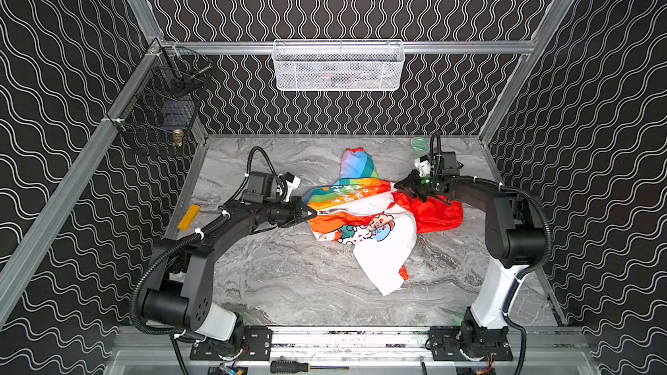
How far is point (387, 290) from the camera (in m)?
0.833
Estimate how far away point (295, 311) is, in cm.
81.0
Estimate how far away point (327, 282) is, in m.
0.860
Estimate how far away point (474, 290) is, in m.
0.844
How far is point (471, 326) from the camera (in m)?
0.670
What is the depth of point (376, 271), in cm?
86.5
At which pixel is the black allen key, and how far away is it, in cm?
(424, 364), 72.4 cm
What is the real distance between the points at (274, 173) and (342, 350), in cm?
48.9
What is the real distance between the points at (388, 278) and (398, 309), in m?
0.084
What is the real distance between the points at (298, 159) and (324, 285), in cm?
48.3
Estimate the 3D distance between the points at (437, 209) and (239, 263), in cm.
65.2
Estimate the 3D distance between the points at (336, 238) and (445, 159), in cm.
39.7
